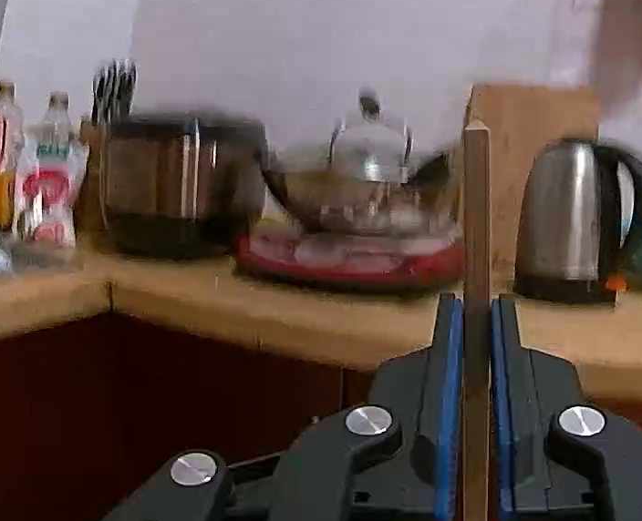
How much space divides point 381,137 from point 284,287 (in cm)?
24.1

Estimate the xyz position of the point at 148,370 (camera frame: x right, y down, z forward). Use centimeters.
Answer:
(-24.3, 15.3, 74.3)

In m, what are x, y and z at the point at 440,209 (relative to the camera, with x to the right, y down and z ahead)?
(0.184, -0.078, 0.848)

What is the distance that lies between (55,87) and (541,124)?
111.8cm

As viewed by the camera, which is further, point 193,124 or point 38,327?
point 193,124

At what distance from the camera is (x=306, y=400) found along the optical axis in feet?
2.098

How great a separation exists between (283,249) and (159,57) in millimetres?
872

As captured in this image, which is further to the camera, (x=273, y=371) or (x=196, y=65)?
(x=196, y=65)

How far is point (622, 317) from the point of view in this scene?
63.6cm

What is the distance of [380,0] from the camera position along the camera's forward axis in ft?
3.650

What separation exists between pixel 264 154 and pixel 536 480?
0.935 m

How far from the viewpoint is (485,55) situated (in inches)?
40.65

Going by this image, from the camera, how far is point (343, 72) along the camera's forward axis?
116.5 centimetres

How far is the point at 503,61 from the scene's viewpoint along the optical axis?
3.341ft

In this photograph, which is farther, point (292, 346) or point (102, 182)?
point (102, 182)

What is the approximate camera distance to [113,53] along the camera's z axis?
137.5cm

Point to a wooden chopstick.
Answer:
(475, 224)

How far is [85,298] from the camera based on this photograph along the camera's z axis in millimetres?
703
